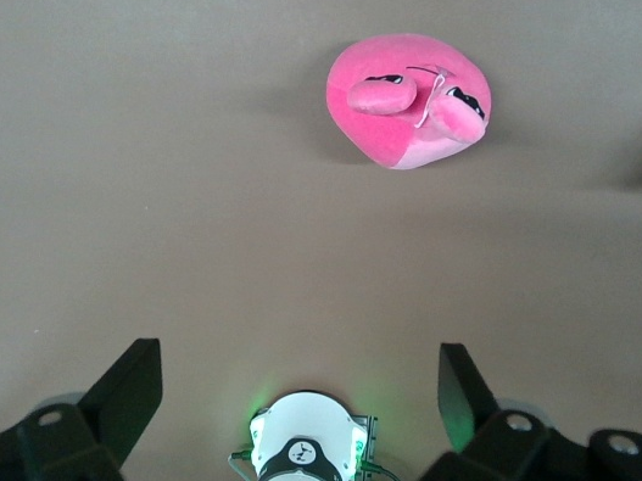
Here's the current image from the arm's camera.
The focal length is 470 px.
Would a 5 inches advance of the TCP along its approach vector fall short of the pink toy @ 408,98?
yes

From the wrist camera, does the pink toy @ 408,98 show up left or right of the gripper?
To line up with the pink toy @ 408,98, the gripper must shift right.

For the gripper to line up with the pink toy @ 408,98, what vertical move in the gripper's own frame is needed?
Aligning the fingers with the pink toy @ 408,98, as seen in the wrist camera, takes a vertical move of 4.9 inches up.

